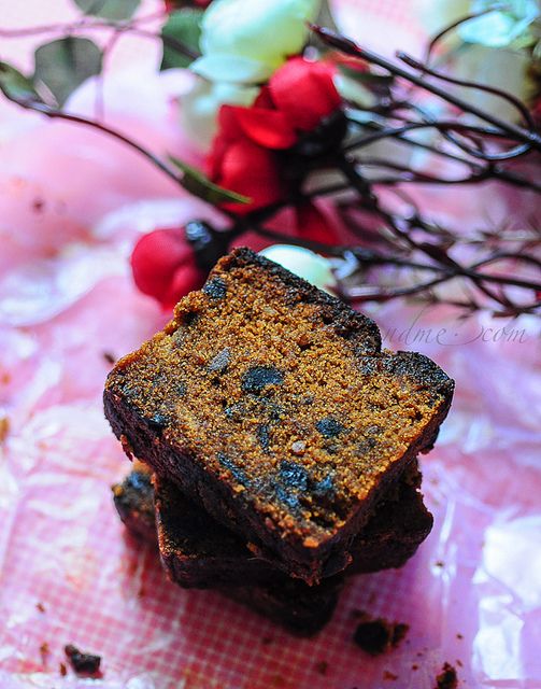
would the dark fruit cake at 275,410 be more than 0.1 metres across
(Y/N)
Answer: N
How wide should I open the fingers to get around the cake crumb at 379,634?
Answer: 0.016 metres
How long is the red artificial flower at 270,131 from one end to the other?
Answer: 0.057 metres
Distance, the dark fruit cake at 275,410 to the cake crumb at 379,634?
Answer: 0.088 metres
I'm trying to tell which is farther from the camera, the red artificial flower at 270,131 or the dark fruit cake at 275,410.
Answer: The red artificial flower
